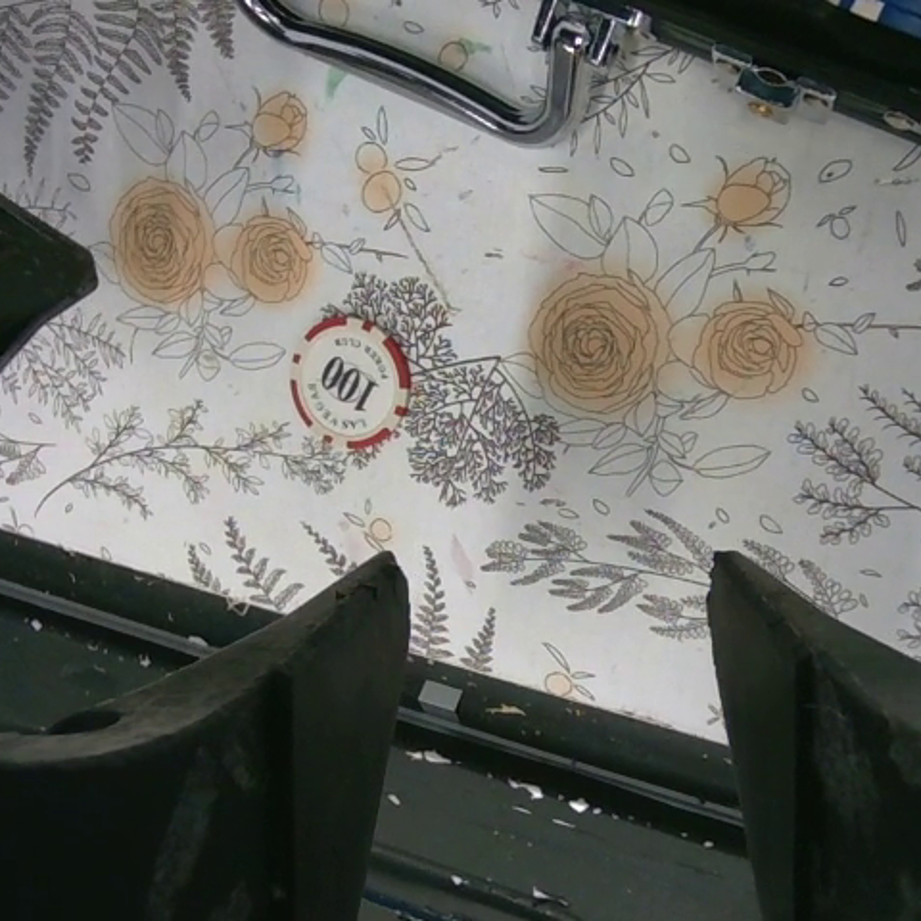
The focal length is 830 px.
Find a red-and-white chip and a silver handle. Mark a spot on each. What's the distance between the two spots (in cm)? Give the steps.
Red-and-white chip: at (348, 375), depth ≈ 25.3 cm
Silver handle: at (325, 39), depth ≈ 23.1 cm
Gap across the image ≈ 9.2 cm
Depth gap = 25.3 − 23.1 = 2.2 cm
Distance = √(gap across the image² + depth gap²) = √(9.2² + 2.2²) = 9.5 cm
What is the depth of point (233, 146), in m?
0.252
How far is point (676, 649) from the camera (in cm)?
24.3
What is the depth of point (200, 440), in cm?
27.5
